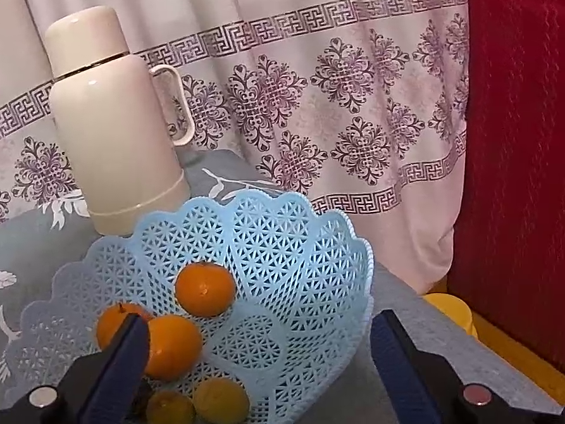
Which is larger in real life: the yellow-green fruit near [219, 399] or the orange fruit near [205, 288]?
The orange fruit.
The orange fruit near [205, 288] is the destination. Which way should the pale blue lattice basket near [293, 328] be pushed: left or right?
Left.
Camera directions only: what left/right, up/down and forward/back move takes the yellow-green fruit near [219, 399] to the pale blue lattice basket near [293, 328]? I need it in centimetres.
3.9 centimeters right, 1.9 centimeters up, 5.8 centimeters forward.
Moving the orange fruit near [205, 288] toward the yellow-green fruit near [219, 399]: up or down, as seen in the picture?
Down.
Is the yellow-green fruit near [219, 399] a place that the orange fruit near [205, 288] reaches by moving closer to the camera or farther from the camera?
Closer.
